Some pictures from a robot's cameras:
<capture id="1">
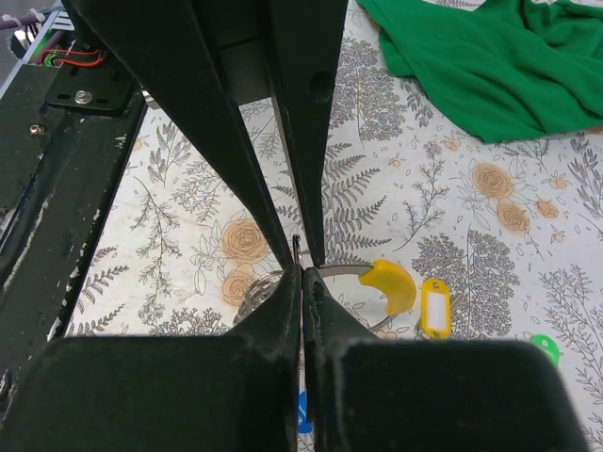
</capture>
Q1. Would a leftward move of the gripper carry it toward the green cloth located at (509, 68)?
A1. No

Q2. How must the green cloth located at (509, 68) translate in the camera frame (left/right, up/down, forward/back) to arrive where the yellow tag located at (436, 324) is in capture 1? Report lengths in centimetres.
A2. Left: 11 centimeters, down: 23 centimeters, back: 9 centimeters

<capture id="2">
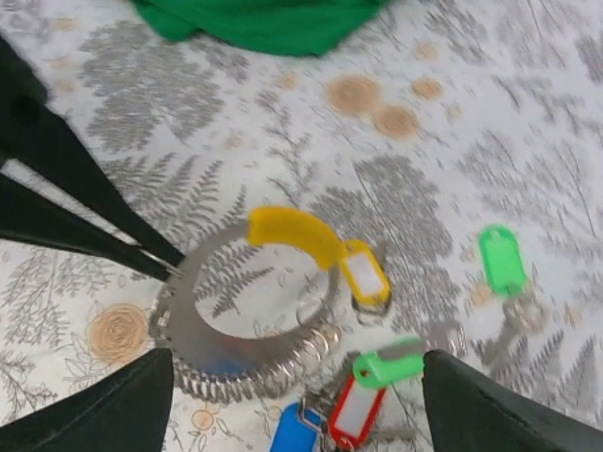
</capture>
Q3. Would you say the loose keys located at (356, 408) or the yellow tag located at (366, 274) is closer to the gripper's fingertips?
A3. The loose keys

